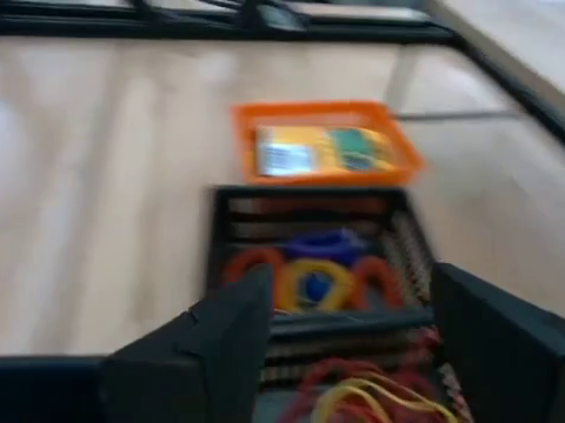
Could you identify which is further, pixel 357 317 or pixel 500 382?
pixel 357 317

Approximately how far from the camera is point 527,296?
0.30 meters

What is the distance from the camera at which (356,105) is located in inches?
15.22

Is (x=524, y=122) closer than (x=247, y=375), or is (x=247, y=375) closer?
(x=247, y=375)

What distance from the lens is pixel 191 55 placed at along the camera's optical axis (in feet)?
1.85

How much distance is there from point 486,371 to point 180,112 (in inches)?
17.42

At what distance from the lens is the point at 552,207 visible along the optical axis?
1.238 feet

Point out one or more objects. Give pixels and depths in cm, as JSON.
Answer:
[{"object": "yellow-and-green crayon box", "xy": [320, 149], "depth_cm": 34.4}]

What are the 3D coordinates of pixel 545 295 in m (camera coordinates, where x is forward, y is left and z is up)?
(0.298, -0.220, -0.071)

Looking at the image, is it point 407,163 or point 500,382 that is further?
point 407,163

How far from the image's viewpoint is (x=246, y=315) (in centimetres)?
7.9

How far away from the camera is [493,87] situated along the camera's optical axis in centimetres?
56.7

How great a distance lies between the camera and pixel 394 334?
24.1 centimetres

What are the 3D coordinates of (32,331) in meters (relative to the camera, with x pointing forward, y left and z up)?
(0.260, 0.163, -0.079)

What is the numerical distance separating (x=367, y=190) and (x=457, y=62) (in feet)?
1.54

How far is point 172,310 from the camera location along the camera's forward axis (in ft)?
0.90

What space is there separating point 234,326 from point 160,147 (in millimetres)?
367

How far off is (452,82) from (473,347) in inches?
23.08
